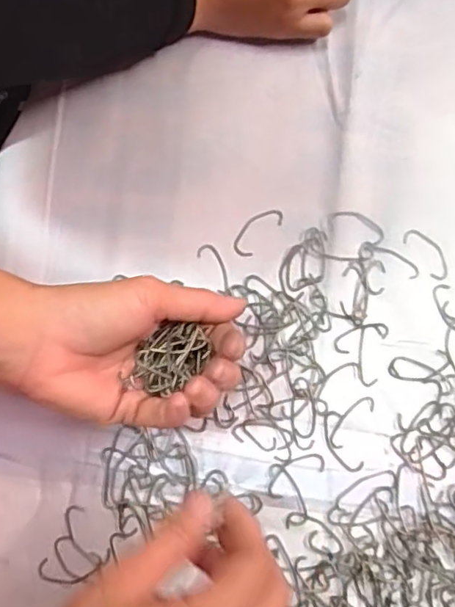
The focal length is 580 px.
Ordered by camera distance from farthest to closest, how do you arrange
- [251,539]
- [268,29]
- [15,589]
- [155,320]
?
1. [268,29]
2. [15,589]
3. [155,320]
4. [251,539]

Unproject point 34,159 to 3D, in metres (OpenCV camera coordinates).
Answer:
(-0.133, -0.099, 0.392)

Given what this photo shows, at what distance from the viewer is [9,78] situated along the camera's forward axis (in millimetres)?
299

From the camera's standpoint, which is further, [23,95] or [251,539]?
[23,95]

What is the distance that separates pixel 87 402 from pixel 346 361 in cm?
16.3

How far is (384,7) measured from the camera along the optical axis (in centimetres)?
40.3

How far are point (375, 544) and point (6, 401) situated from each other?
0.241 metres

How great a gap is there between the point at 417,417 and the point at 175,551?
17.7 cm

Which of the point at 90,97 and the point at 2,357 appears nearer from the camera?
the point at 2,357

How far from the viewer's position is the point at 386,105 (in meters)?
0.392

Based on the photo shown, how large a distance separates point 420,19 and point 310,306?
0.223 meters

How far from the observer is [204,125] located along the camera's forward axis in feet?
1.292

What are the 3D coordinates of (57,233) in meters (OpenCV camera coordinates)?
(-0.114, -0.048, 0.386)

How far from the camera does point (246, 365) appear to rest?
0.368 m

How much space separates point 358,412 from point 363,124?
0.192 meters

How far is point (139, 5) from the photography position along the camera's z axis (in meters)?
0.346

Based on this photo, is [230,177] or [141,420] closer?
[141,420]

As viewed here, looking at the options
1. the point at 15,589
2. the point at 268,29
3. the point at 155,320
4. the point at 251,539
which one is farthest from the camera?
the point at 268,29

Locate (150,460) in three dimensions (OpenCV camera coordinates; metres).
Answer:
(-0.047, 0.096, 0.361)

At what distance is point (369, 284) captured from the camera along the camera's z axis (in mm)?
375

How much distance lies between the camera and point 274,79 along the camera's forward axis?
1.305 feet

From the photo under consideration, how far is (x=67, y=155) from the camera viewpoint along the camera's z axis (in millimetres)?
389

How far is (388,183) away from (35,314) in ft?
0.795
